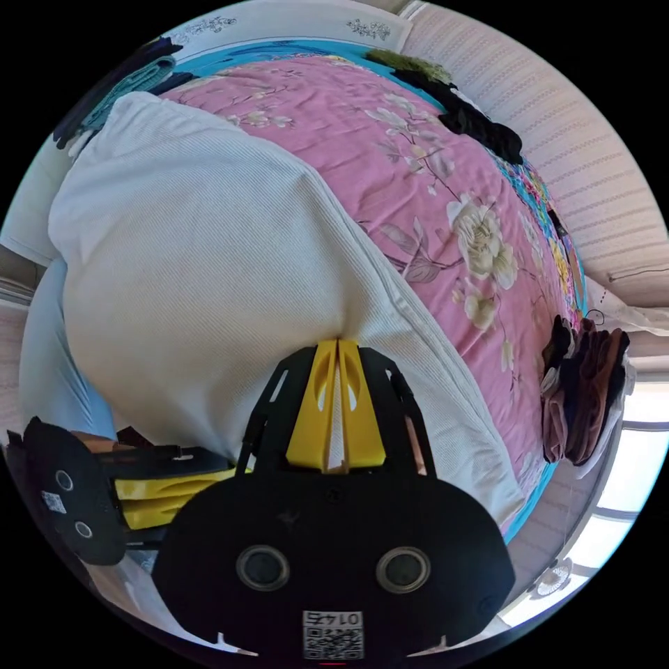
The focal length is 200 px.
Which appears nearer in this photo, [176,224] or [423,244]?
[176,224]

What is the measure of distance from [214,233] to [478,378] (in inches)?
13.78

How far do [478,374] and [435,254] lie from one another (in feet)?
0.557

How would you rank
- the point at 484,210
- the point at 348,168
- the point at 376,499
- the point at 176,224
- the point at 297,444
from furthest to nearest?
the point at 484,210 → the point at 348,168 → the point at 176,224 → the point at 297,444 → the point at 376,499

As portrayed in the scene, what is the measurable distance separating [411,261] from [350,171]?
145 mm

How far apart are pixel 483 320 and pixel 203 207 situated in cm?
36.8

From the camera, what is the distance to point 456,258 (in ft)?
0.765

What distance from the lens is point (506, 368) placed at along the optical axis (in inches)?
9.33

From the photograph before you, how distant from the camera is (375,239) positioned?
200 mm

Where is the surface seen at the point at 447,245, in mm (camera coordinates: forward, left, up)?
(232, -163, 135)

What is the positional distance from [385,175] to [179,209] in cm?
26.9

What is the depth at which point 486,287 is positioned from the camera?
0.786ft

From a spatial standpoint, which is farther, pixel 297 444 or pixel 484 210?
pixel 484 210

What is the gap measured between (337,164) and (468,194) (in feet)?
0.921

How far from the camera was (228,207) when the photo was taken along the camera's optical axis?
14.9cm

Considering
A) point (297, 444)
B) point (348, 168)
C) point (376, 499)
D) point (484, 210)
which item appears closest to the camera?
point (376, 499)

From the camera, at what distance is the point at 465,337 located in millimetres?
217

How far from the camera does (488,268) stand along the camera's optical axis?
9.78 inches

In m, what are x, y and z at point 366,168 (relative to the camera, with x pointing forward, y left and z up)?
(0.207, -0.046, 0.237)

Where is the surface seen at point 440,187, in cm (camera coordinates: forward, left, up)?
(24.9, -18.8, 26.6)

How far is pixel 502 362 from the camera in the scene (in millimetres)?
234

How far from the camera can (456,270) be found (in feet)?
0.749

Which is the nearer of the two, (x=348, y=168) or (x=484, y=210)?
(x=348, y=168)
